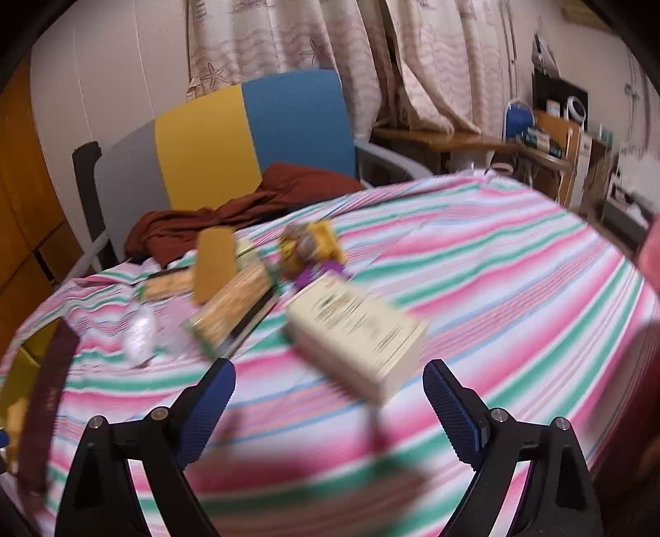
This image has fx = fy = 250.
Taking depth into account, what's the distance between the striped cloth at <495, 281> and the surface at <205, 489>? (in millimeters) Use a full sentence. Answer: The actual distance between the striped cloth at <495, 281> and the surface at <205, 489> is close to 335 millimeters.
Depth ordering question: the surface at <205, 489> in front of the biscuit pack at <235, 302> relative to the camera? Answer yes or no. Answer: Yes.
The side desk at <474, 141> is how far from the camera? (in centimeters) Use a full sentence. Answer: From the lens, the side desk at <474, 141> is about 77.5 centimeters away.
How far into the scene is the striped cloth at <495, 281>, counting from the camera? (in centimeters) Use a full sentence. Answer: The range from the camera to the striped cloth at <495, 281> is 24.1 centimeters.
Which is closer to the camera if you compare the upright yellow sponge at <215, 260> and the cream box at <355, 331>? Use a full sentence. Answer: Of the upright yellow sponge at <215, 260> and the cream box at <355, 331>, the camera is closer to the cream box.
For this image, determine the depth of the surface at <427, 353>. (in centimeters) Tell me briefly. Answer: The depth of the surface at <427, 353> is 19.3 centimeters.
